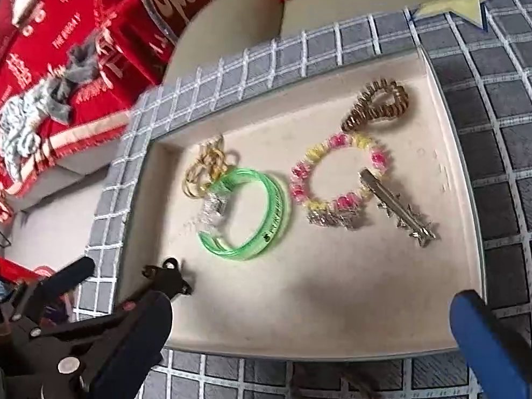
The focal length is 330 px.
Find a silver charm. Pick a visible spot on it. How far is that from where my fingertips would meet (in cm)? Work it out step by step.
Where the fingertips would meet: at (312, 290), depth ≈ 12.9 cm
Silver charm: at (412, 222), depth ≈ 20.1 cm
Forward = object depth - fingertip depth = 20.1 - 12.9 = 7.2 cm
Right of the fingertips ≈ 6.4 cm
Down from the fingertips ≈ -2.2 cm
Total distance = √(forward² + right² + down²) = √(7.2² + 6.4² + (-2.2)²) = 9.9 cm
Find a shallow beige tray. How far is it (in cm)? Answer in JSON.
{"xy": [364, 292], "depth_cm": 20.1}
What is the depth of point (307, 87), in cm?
26.9
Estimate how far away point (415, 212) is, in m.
0.208
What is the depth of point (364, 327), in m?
0.192
